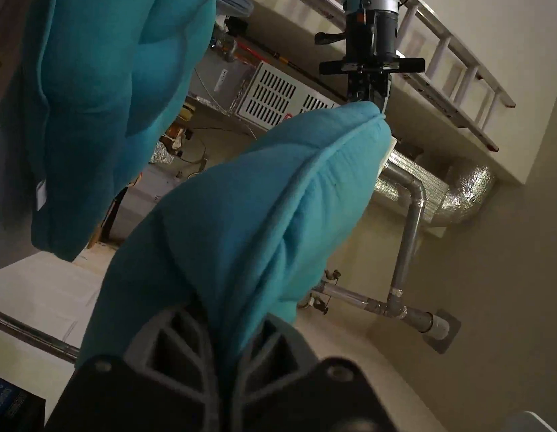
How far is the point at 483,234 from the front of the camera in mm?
2608

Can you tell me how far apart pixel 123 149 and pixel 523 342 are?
249.4 centimetres

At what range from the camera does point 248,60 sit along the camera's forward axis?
1.99 metres

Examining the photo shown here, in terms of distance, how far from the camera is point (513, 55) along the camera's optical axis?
7.162 ft

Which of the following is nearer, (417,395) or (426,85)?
(426,85)

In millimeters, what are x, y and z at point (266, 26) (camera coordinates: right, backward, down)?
(-48, -1970, -1188)

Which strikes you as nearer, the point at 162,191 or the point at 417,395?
the point at 162,191

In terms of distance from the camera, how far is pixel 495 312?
2236mm

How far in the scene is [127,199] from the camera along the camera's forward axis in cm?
186.5

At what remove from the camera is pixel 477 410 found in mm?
1992

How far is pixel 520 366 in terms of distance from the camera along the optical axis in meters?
1.89

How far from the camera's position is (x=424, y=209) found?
2362mm

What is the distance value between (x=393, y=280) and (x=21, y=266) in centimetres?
231.7

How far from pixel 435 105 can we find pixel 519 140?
2.773 feet

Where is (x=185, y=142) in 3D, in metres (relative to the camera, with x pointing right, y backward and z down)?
(-0.657, -2.277, -0.541)

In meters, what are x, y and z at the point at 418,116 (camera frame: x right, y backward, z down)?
(0.985, -2.309, -0.686)

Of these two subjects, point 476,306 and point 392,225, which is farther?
point 392,225

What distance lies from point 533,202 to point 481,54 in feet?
3.61

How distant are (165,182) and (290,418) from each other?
2093mm

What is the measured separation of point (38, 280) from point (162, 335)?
5.641ft

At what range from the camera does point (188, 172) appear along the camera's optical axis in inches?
90.90

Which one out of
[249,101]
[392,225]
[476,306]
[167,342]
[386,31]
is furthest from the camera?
[392,225]

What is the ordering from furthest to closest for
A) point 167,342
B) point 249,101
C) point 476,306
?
point 476,306 > point 249,101 > point 167,342
